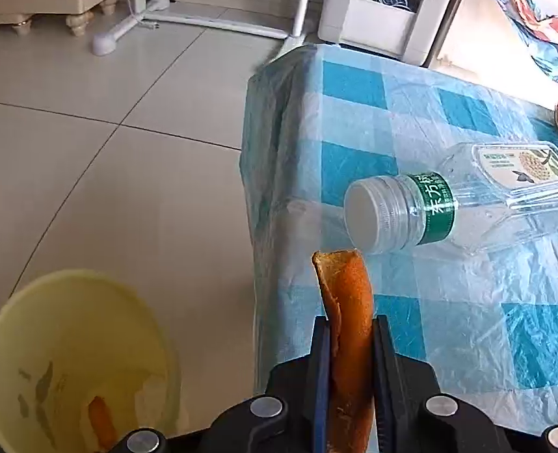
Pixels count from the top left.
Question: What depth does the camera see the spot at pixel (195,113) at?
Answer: 94.8 cm

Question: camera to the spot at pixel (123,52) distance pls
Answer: 110.2 cm

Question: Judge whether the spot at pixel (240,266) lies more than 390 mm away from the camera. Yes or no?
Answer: yes

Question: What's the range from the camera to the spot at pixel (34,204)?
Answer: 72.8 cm

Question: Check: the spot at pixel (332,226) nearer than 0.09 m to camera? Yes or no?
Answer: no

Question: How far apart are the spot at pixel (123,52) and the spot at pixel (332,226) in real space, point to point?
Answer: 115.5 cm

